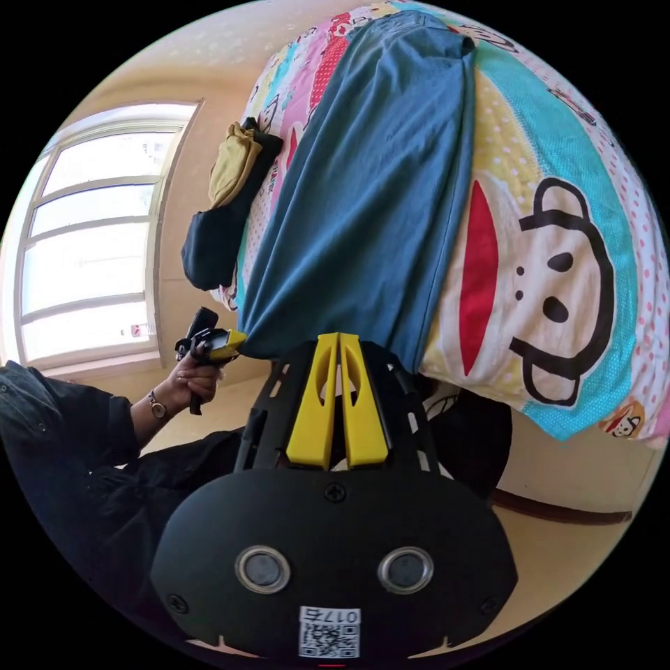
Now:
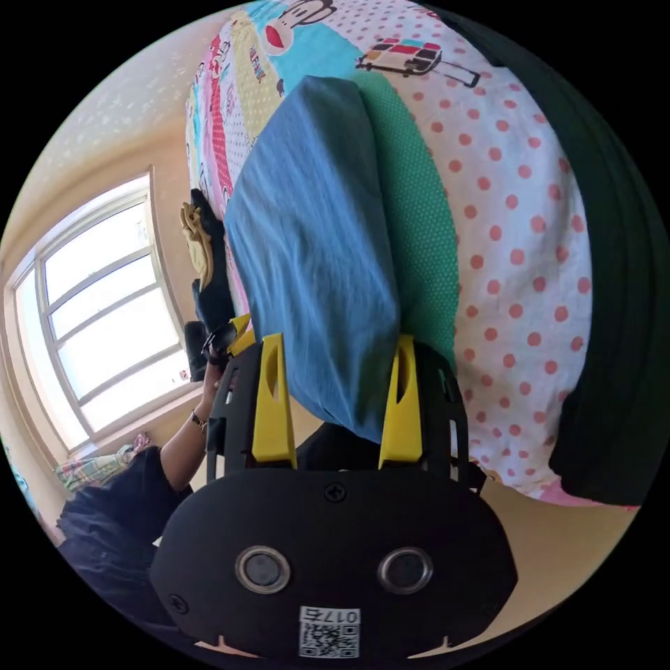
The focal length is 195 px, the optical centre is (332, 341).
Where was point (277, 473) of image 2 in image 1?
on the gripper
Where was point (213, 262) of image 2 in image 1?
[247, 177]
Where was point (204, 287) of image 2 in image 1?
[218, 205]
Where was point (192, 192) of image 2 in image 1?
[247, 119]
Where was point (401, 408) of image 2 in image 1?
moved
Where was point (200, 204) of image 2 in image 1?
[254, 128]
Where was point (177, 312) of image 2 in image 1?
[156, 254]
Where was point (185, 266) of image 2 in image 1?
[186, 208]
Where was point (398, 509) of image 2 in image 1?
on the gripper
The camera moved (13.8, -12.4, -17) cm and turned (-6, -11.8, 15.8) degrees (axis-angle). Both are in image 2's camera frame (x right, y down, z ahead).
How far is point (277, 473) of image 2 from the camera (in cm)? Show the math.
In image 1: it moves with the camera, so can't triangulate
Estimated depth ≈ 4.8 cm
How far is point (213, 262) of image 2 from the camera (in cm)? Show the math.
In image 1: (247, 177)
Lens distortion: too large to triangulate
Estimated depth ≈ 54.5 cm
